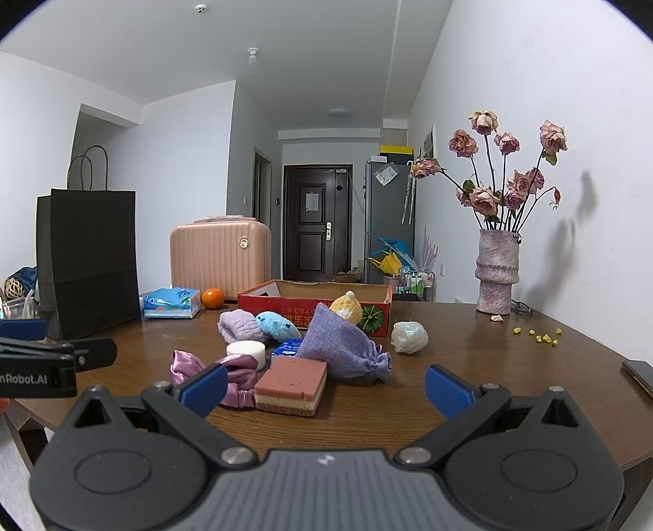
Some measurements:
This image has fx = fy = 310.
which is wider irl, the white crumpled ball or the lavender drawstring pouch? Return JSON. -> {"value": "lavender drawstring pouch"}
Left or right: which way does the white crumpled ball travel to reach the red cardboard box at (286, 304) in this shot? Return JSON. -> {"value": "left"}
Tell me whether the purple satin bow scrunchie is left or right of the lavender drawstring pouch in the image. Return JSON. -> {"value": "left"}
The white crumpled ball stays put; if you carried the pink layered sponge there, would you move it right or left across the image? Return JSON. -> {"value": "right"}
